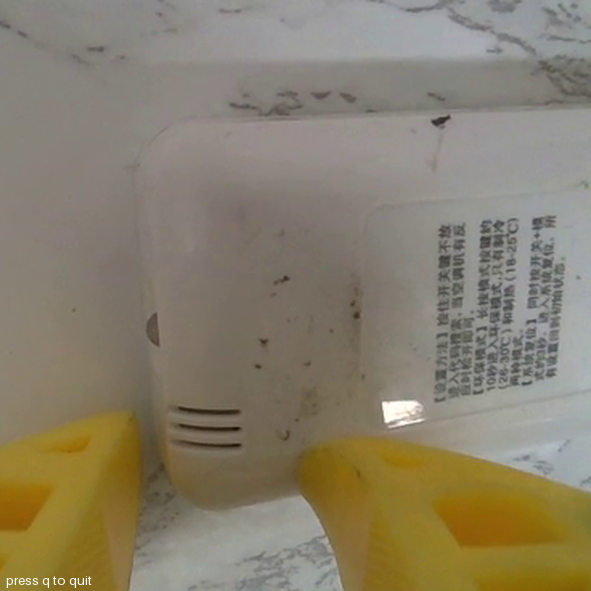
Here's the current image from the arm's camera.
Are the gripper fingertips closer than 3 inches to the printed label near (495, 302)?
yes

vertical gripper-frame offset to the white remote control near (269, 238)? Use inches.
1.4 up

